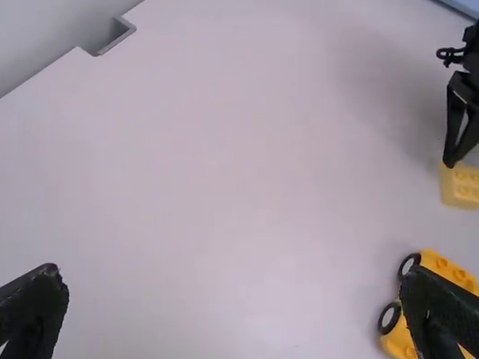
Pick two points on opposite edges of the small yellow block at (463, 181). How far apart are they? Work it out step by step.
Real span: about 4.3 cm
Opposite edges: (463, 164), (463, 207)
Span in pixels = 207 - 164 = 43 px
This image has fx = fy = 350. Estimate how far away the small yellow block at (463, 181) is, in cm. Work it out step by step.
Distance = focal length * real span / span in pixels = 350 * 4.3 / 43 = 35.0 cm
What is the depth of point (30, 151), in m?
0.335
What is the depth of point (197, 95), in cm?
38.4
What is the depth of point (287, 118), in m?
0.380
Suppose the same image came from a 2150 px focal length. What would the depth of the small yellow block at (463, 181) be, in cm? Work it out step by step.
Distance = focal length * real span / span in pixels = 2150 * 4.3 / 43 = 215.0 cm
